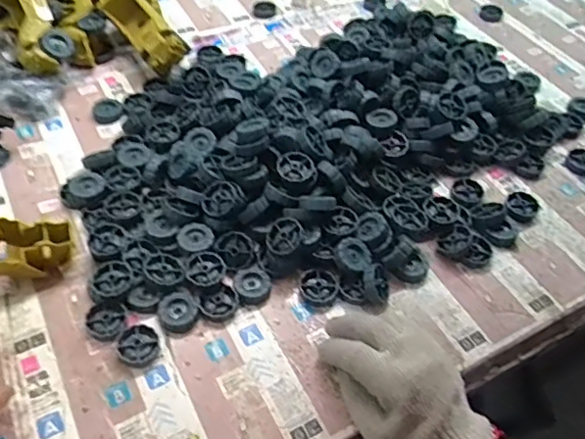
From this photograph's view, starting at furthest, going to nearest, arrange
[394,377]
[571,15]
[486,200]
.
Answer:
[571,15], [486,200], [394,377]

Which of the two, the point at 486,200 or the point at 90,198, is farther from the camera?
the point at 486,200

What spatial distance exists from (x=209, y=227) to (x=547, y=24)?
0.66 m

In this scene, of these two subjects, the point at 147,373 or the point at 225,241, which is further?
the point at 225,241

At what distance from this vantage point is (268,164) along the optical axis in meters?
0.62

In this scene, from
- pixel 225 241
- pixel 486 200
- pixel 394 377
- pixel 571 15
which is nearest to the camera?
pixel 394 377

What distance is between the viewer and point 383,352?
475 mm

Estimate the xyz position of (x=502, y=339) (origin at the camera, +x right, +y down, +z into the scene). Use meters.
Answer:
(0.211, 0.121, 0.554)

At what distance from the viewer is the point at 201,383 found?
0.51 m

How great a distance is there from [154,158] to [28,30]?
9.91 inches

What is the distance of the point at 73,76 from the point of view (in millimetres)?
769

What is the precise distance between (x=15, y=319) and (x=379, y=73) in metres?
0.50

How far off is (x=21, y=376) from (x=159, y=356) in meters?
0.12

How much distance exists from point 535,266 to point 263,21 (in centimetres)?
56.1

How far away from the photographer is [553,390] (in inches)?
46.00

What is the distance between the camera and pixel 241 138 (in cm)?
62.4

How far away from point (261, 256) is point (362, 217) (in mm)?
119

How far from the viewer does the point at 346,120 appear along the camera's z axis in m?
0.67

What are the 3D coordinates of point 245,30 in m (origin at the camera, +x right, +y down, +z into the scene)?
(-0.074, -0.296, 0.858)

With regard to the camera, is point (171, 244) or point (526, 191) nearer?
point (171, 244)

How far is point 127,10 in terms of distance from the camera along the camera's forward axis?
2.514 feet

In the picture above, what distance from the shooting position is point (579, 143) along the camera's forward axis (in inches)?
29.08

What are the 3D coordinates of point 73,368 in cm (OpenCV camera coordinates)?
(-20.2, 13.7, 50.4)
